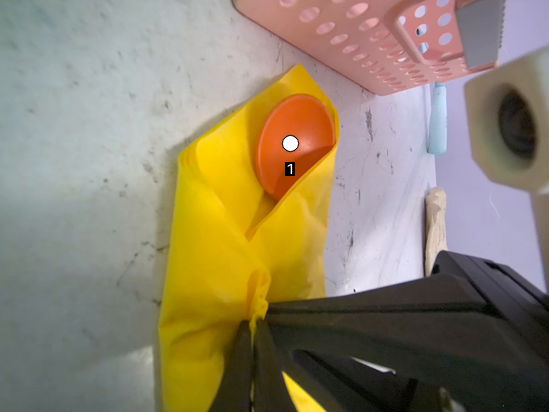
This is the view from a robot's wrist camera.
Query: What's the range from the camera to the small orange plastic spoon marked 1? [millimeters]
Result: Approximately 108mm.
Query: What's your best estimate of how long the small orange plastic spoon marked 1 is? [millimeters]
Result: I'd say 47mm.
